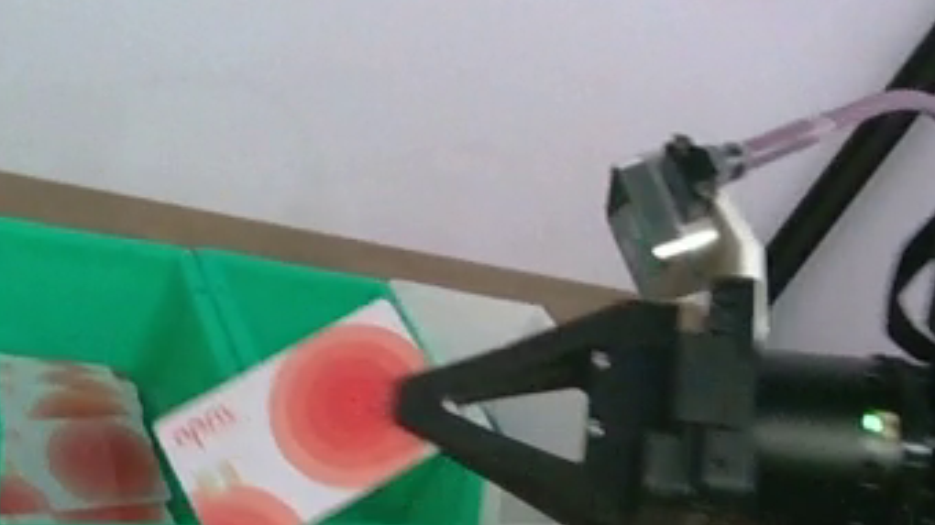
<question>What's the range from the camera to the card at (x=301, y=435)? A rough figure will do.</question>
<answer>0.33 metres.</answer>
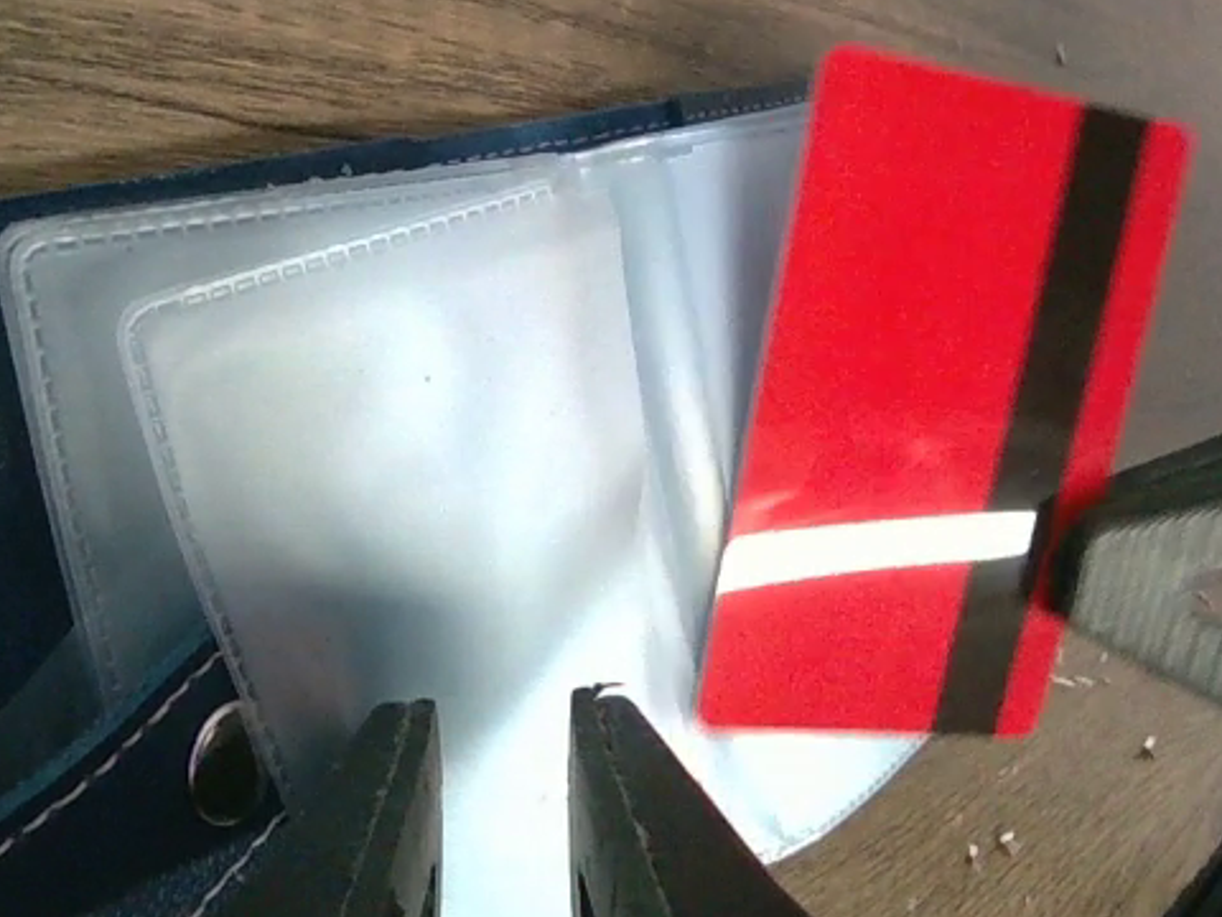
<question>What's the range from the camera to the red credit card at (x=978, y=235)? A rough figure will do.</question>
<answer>0.12 metres.</answer>
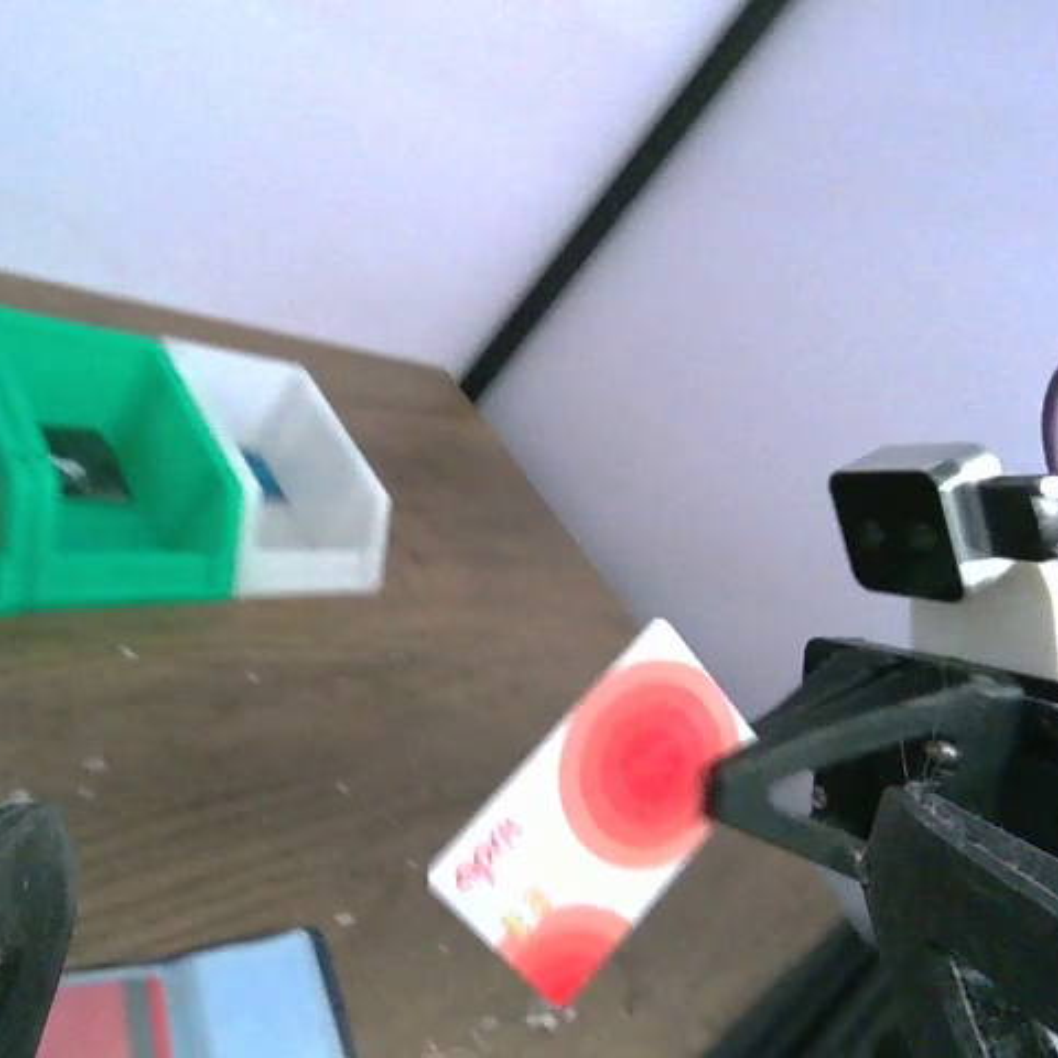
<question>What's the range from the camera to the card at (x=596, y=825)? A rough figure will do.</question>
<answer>0.21 metres.</answer>
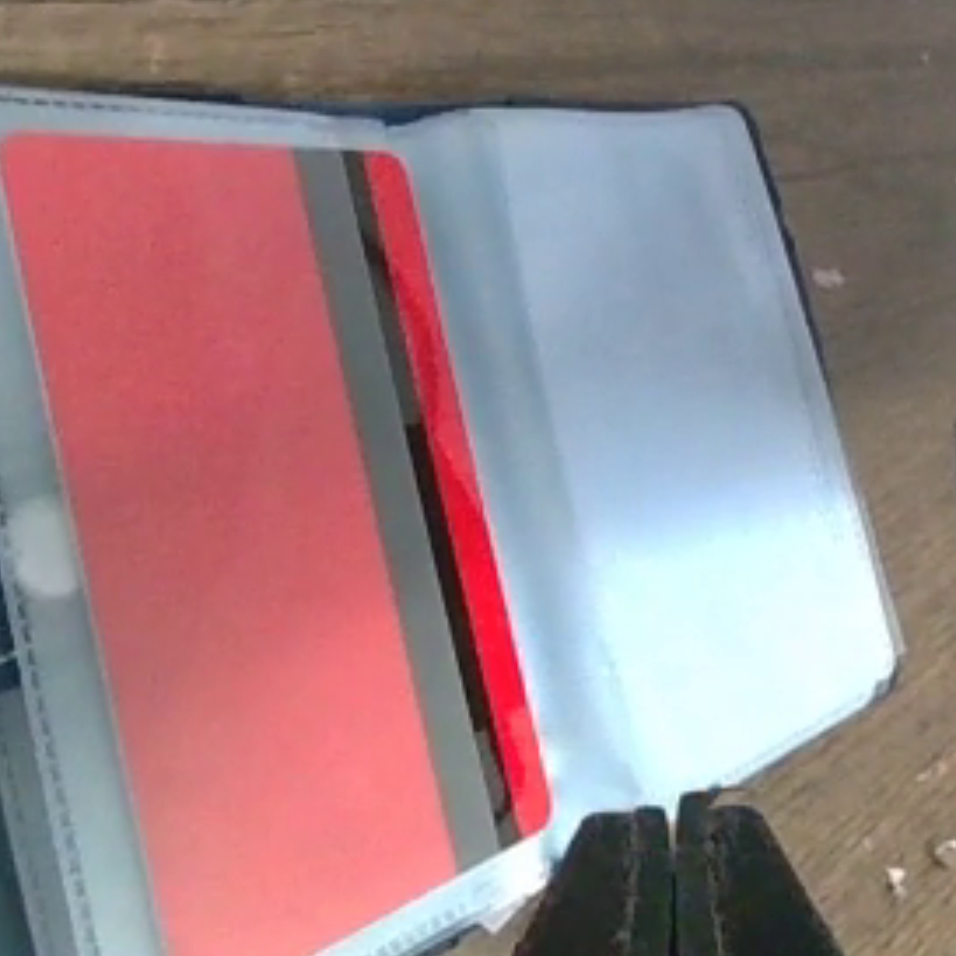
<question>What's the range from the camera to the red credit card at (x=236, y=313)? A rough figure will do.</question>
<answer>0.15 metres.</answer>
